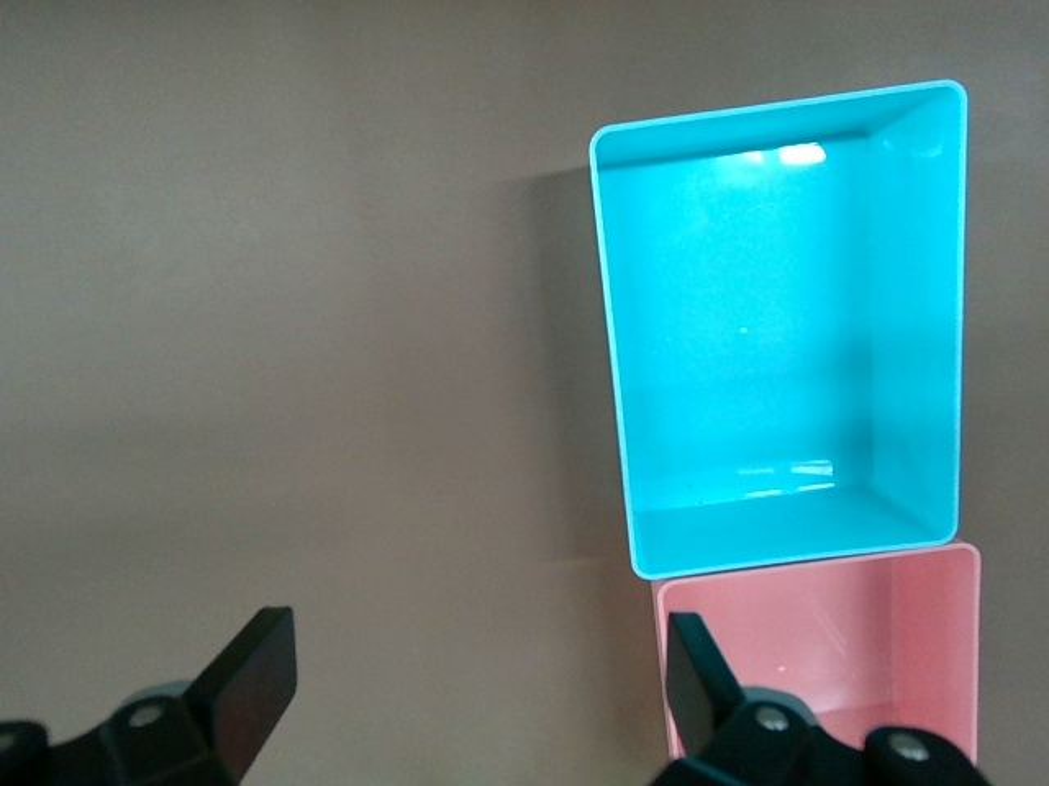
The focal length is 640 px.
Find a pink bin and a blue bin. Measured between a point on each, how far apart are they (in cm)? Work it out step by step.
Pink bin: pixel (869, 637), depth ~ 58.4 cm
Blue bin: pixel (781, 238), depth ~ 51.6 cm
Gap across the image ~ 37.1 cm
Depth gap = 58.4 - 51.6 = 6.8 cm
Total distance = sqrt(gap across the image**2 + depth gap**2) = sqrt(37.1**2 + 6.8**2) = 37.7 cm
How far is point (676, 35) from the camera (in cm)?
48.5
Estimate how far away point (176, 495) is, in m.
0.56
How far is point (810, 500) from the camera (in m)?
0.54
